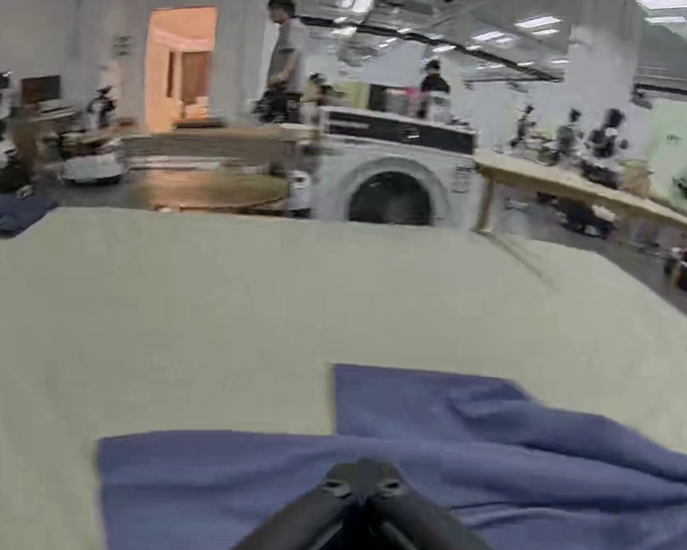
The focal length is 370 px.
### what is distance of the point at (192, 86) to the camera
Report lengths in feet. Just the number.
17.6

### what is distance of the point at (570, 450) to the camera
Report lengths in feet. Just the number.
1.0

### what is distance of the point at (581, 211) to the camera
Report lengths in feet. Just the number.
12.0

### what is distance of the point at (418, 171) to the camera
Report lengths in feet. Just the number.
4.4

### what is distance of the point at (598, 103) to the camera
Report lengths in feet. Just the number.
16.3

